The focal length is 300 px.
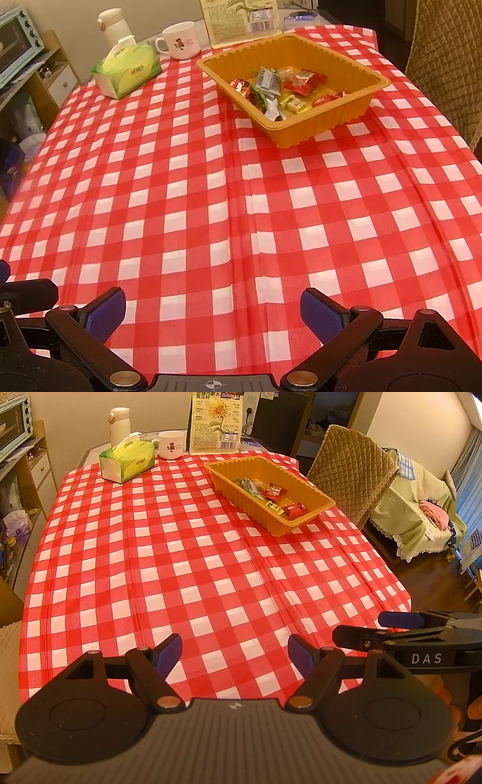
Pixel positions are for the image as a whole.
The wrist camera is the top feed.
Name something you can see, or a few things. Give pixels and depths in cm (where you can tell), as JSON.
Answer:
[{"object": "orange plastic tray", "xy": [371, 79], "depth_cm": 40.8}, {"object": "green tissue box", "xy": [127, 73], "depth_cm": 61.0}, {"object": "quilted chair", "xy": [461, 49]}, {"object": "white mug", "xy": [180, 40], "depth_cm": 66.1}, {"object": "oven", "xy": [2, 47], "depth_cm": 92.2}]

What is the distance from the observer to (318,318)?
0.365 feet

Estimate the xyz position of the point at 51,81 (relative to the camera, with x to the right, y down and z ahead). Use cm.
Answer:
(-89.0, -57.6, 117.1)

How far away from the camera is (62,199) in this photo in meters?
0.44

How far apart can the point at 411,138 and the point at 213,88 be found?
369 millimetres

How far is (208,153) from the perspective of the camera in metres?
0.44

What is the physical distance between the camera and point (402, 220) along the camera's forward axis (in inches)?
12.25

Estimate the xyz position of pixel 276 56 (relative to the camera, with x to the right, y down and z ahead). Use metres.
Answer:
(0.075, -0.280, 0.563)

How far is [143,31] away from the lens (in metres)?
1.28

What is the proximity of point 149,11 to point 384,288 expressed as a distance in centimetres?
146.9

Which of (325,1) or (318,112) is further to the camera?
(325,1)

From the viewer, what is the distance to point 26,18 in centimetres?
101.4

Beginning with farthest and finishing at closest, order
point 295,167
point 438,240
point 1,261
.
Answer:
point 295,167 > point 438,240 > point 1,261

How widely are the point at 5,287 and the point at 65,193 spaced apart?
372 millimetres

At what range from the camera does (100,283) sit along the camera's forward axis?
32.2 centimetres

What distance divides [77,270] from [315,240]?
0.29 meters

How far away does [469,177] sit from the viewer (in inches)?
12.97
